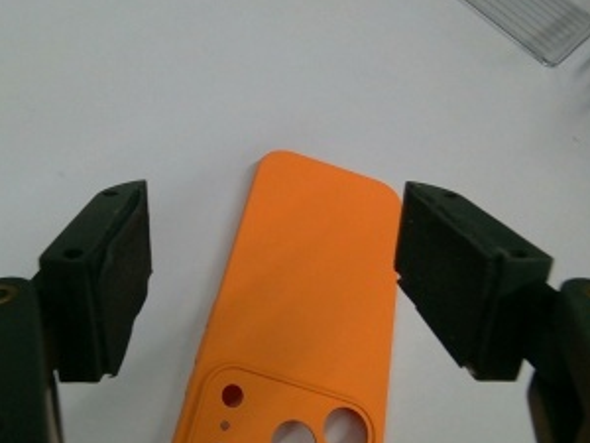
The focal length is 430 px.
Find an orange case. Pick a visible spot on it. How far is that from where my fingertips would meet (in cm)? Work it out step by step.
Where the fingertips would meet: at (285, 220), depth: about 11.2 cm
Orange case: at (292, 359), depth: about 16.6 cm
Ahead = object depth - fingertip depth = 16.6 - 11.2 = 5.4 cm
Right of the fingertips: about 0.7 cm
Down from the fingertips: about 5.5 cm
Total distance = sqrt(ahead^2 + right^2 + down^2) = sqrt(5.4^2 + 0.7^2 + 5.5^2) = 7.7 cm
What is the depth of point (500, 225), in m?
0.083
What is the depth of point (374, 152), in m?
0.240
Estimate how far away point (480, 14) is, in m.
0.324
